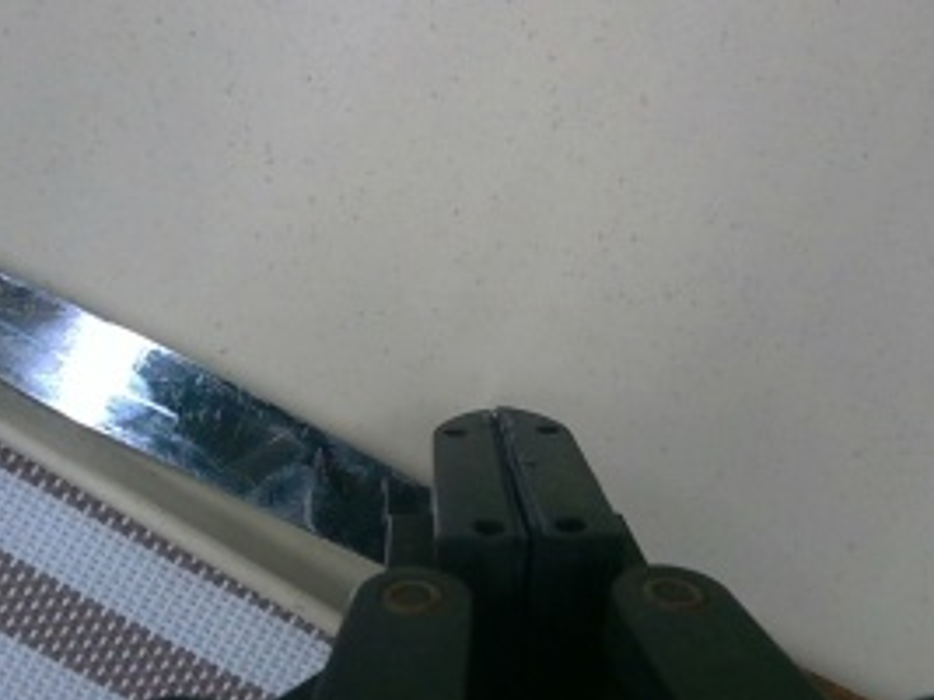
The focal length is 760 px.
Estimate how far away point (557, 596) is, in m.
0.08
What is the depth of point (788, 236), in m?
0.12
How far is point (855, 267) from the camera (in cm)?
12.6
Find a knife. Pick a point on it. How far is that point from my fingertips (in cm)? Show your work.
Where the fingertips would meet: at (498, 470), depth ~ 11.4 cm
Knife: at (127, 397), depth ~ 12.4 cm
Ahead = object depth - fingertip depth = 12.4 - 11.4 = 1.0 cm
Right of the fingertips ~ -6.0 cm
Down from the fingertips ~ -1.1 cm
Total distance = sqrt(ahead**2 + right**2 + down**2) = sqrt(1.0**2 + (-6.0)**2 + (-1.1)**2) = 6.2 cm
